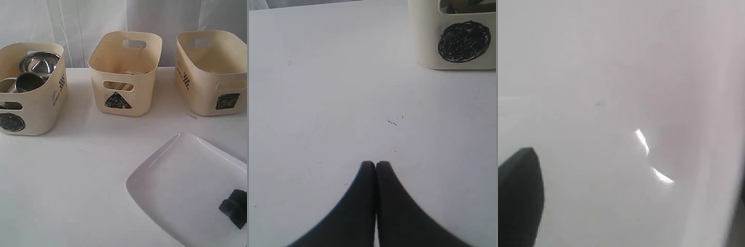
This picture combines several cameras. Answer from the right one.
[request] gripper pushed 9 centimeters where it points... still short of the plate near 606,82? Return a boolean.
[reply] False
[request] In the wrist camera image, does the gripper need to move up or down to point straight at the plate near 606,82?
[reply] Up
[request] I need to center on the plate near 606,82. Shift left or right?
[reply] Left
